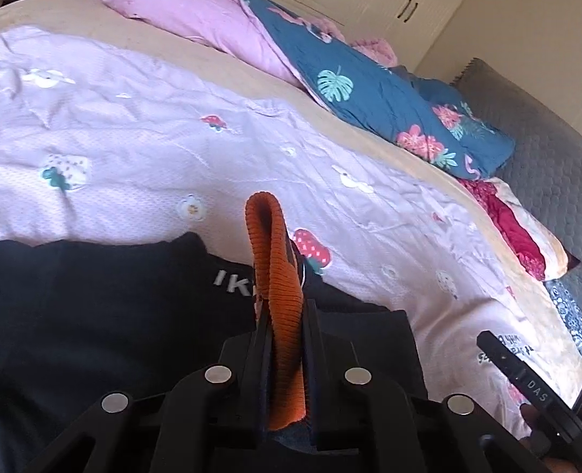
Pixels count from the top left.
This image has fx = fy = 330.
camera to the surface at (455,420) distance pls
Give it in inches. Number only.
2.5
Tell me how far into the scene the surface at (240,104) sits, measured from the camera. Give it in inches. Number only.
24.1
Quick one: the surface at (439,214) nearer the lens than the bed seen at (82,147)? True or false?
False.
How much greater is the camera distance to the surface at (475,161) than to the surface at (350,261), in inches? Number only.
29.7
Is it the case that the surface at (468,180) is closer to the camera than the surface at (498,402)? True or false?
False.
